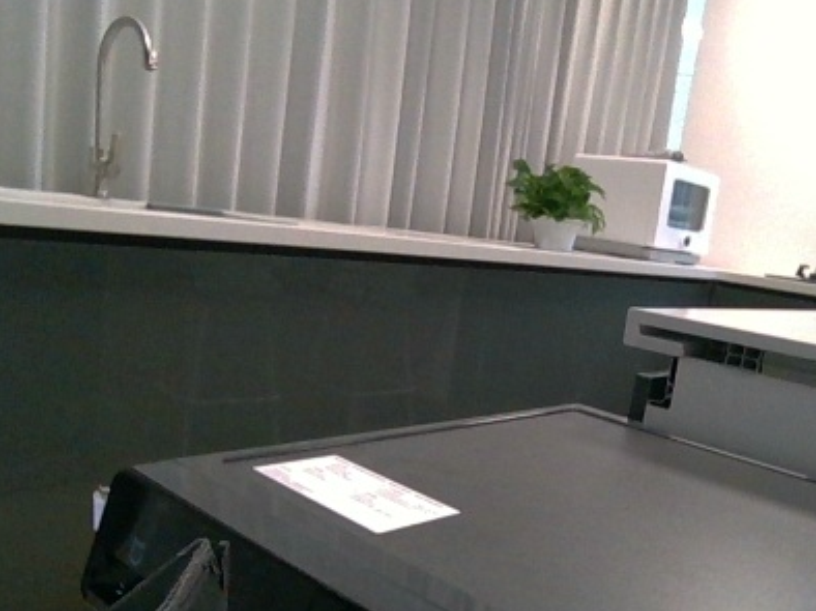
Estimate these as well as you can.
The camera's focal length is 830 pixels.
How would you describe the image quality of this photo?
Somewhat grainy and soft

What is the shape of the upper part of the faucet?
A curved, hook-like arch

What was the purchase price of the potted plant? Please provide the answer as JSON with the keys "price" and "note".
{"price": null, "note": "The purchase price cannot be determined from the photo."}

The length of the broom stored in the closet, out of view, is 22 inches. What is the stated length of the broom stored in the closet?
The stated length of the broom is 22 inches.

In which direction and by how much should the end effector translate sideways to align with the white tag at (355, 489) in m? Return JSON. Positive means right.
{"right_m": -0.087}

